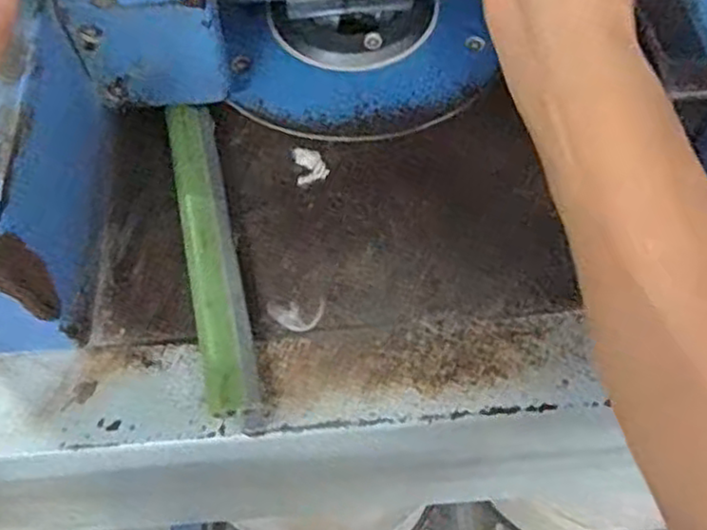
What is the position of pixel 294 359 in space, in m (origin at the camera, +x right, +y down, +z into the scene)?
(-0.028, 0.045, 0.338)

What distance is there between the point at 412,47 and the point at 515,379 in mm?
214

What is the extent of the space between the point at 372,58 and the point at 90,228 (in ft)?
0.633

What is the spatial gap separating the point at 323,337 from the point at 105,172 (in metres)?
0.152

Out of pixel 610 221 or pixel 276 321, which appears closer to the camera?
pixel 610 221

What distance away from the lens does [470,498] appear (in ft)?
1.499

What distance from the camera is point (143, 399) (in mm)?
331

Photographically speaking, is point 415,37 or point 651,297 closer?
point 651,297

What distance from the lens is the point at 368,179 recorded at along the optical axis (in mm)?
390

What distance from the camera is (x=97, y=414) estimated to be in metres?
0.328

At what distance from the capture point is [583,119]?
0.248 m

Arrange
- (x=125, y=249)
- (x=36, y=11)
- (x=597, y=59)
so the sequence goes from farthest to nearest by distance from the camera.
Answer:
(x=125, y=249), (x=36, y=11), (x=597, y=59)

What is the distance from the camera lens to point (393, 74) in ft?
1.381

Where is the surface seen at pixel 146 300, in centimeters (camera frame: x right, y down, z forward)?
(-10.5, 1.8, 35.8)

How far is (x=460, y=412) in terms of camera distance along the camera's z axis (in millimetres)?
325

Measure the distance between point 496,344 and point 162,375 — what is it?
16.0cm

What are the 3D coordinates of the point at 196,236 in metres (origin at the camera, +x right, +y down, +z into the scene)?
(-0.079, -0.014, 0.355)

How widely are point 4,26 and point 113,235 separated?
16.8cm

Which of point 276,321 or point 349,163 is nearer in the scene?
point 276,321

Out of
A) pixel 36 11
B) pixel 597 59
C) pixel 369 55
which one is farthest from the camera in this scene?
pixel 369 55

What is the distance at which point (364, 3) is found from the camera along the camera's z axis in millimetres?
385

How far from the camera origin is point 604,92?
0.242m

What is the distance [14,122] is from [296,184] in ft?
0.476
